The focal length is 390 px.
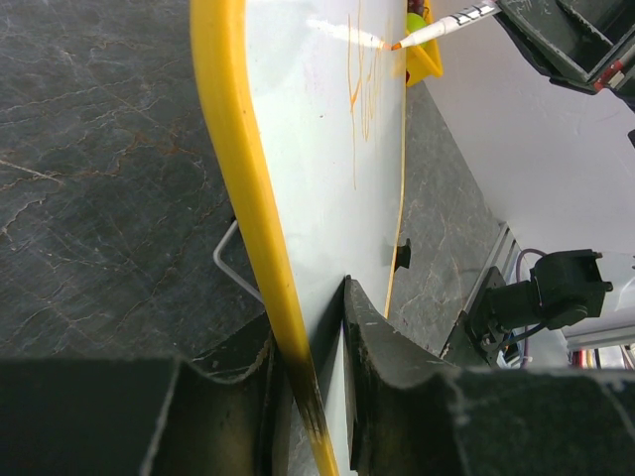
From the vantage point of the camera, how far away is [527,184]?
750mm

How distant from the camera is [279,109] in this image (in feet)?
0.24

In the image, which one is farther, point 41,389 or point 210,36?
point 210,36

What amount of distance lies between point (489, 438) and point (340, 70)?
11.4 centimetres

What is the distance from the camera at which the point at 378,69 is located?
0.21 meters

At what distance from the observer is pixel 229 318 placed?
25.8cm

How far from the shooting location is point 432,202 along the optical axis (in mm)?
575

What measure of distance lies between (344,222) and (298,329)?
0.06 metres

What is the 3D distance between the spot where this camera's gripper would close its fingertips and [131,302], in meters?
0.12

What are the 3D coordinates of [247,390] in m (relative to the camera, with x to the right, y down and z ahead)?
(-0.012, 0.024, 0.061)

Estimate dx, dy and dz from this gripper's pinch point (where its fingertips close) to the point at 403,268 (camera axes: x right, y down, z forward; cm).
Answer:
(9.4, 1.4, 29.7)

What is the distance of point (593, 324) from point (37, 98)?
100.8cm

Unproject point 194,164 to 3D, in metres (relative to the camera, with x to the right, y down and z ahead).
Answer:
(-0.093, -0.054, 0.281)

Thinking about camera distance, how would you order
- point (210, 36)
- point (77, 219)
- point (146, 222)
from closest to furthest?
point (210, 36) < point (77, 219) < point (146, 222)

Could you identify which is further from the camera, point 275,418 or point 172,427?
point 275,418

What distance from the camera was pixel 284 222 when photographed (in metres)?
0.08

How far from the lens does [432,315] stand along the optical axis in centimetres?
45.6

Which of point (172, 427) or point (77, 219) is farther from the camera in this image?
point (77, 219)

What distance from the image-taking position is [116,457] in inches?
1.16

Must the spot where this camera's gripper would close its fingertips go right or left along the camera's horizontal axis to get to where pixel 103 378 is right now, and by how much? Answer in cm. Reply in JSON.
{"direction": "left", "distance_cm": 1.7}

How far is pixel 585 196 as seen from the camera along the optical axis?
71.0cm

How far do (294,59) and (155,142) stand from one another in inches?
8.39

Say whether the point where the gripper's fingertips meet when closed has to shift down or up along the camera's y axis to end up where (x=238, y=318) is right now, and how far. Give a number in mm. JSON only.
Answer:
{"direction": "down", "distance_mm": 35}

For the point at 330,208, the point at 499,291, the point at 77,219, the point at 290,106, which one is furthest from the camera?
the point at 499,291

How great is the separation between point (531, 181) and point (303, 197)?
774 millimetres

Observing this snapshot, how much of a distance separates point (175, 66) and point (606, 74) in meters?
0.31

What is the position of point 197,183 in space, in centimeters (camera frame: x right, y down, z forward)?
(-9.0, -3.9, 27.7)
